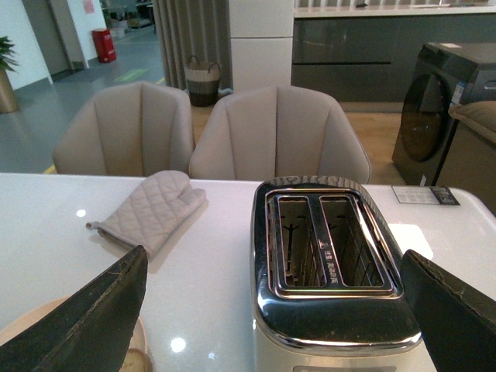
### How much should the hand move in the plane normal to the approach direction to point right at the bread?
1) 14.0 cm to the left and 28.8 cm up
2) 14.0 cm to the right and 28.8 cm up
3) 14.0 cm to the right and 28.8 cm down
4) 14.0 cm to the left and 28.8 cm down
4) 14.0 cm to the left and 28.8 cm down

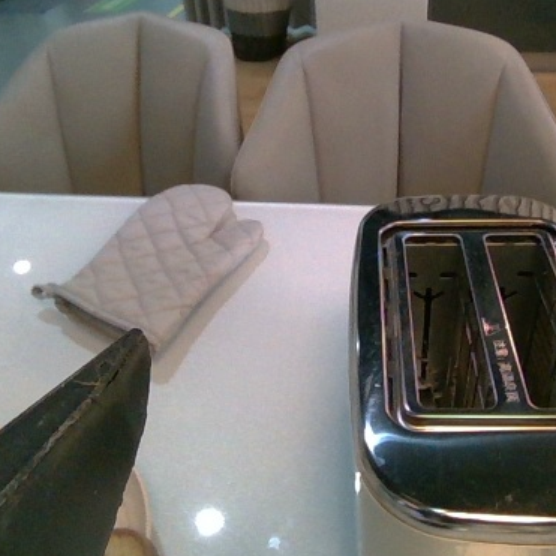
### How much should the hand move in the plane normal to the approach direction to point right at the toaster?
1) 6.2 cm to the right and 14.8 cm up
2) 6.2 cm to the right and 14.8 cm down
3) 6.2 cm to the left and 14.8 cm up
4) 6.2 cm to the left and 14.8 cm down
2) 6.2 cm to the right and 14.8 cm down

